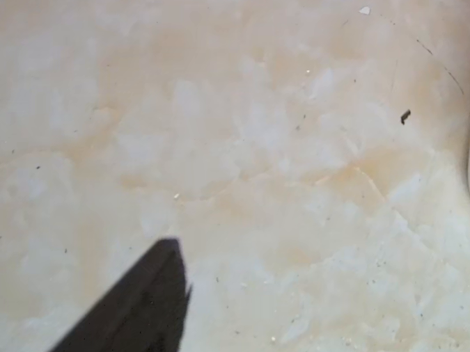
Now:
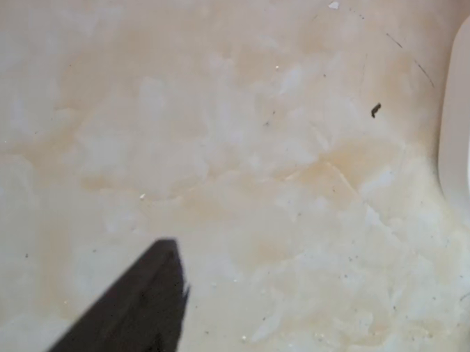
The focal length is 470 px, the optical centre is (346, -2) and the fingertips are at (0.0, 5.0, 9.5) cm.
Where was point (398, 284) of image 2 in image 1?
[425, 292]
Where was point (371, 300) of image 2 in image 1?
[398, 307]
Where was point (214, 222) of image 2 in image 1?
[244, 224]
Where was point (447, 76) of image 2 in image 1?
out of view
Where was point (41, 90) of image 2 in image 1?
[80, 90]
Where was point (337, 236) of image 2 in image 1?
[365, 242]
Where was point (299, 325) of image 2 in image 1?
[327, 329]
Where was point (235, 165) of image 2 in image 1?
[266, 168]
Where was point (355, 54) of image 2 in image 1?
[385, 60]
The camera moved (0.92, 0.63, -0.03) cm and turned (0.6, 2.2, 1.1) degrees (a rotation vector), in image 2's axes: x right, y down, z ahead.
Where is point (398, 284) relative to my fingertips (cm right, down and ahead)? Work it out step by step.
In image 1: (425, 292)
Lens distortion: small
With the camera's turn undone = (425, 292) rotated by (-0.6, -2.2, -1.1) degrees = (413, 296)
Disparity in x = 413 - 398 = 15 px
Pixels from centre = 413 - 346 = 67 px
Depth = (focal length * move right - pixels from centre * move ahead) / disparity = (470 * 0.92 - 67 * (-0.03)) / 15 = (432.4 - (-2.01)) / 15 = 434.41 / 15 = 29.0 cm
Right of the camera: about 3.2 cm
Down from the camera: about 16.6 cm
Offset = (right, down, depth) - fingertips = (3.2, 16.6, 29.0) - (0.0, 5.0, 9.5) = (3.2, 11.6, 19.5) cm
Would closing now pinch that exact spot? no
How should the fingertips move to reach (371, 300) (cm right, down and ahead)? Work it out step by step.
In image 1: (398, 307)
Lens distortion: small
With the camera's turn undone = (398, 307) rotated by (-0.6, -2.2, -1.1) degrees = (386, 312)
Disparity in x = 386 - 371 = 15 px
Pixels from centre = 386 - 346 = 40 px
Depth = (focal length * move right - pixels from centre * move ahead) / disparity = (470 * 0.92 - 40 * (-0.03)) / 15 = (432.4 - (-1.2)) / 15 = 433.6 / 15 = 28.9 cm
Right of the camera: about 1.5 cm
Down from the camera: about 17.5 cm
Offset = (right, down, depth) - fingertips = (1.5, 17.5, 28.9) - (0.0, 5.0, 9.5) = (1.5, 12.5, 19.4) cm
Would closing now pinch that exact spot? no
